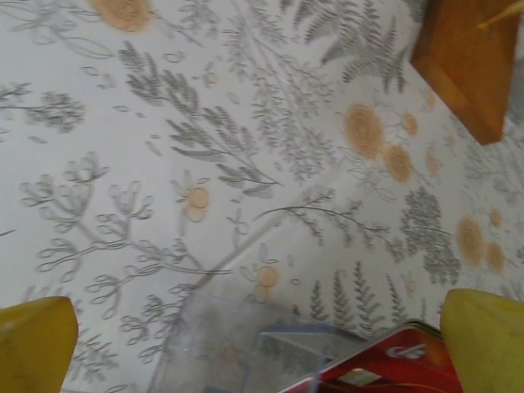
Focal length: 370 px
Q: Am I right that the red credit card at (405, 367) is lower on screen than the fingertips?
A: yes
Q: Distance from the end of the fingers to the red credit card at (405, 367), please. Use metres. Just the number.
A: 0.046
